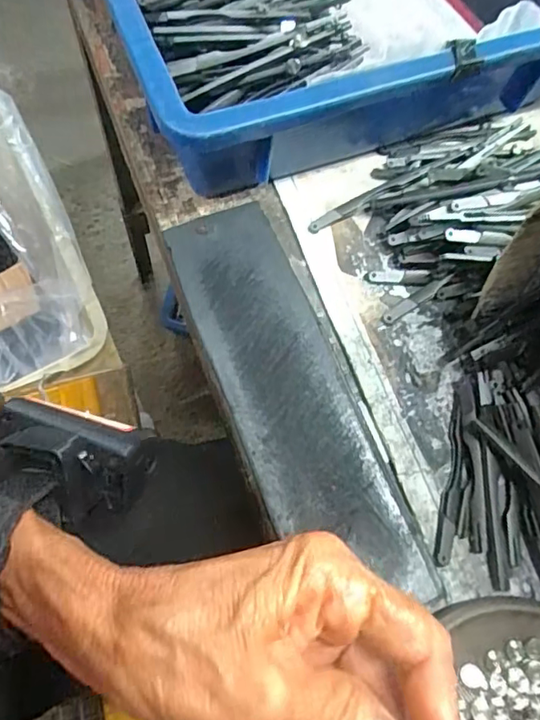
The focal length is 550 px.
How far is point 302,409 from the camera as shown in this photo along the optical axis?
0.270 m

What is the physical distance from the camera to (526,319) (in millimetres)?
284

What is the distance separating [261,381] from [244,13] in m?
0.201

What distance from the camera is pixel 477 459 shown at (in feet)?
0.900

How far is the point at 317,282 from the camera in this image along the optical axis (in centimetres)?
31.0

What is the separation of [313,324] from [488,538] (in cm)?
12.6

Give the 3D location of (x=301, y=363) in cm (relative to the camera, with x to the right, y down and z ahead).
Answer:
(1.5, 0.0, 27.8)

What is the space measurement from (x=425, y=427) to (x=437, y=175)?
14.7 centimetres

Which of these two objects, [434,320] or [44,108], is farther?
[44,108]

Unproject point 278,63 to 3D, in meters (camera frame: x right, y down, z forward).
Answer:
(0.004, -0.157, 0.274)

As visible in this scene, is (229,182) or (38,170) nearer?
(229,182)

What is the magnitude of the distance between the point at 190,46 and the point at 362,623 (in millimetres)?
278

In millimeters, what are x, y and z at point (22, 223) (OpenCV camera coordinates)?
(-336, -187, 714)

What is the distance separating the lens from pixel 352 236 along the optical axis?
32.0 centimetres

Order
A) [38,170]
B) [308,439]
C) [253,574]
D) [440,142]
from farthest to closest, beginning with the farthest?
1. [38,170]
2. [440,142]
3. [308,439]
4. [253,574]

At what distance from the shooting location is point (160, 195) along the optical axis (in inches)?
12.55

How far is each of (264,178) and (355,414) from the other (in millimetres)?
144

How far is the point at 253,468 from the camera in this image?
0.857 ft

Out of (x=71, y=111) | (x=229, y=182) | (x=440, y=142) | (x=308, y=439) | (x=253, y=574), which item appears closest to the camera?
(x=253, y=574)

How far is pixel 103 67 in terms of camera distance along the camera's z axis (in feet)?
1.142

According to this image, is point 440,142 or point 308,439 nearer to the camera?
point 308,439

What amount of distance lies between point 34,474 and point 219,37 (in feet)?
0.777

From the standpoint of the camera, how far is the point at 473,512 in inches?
10.66
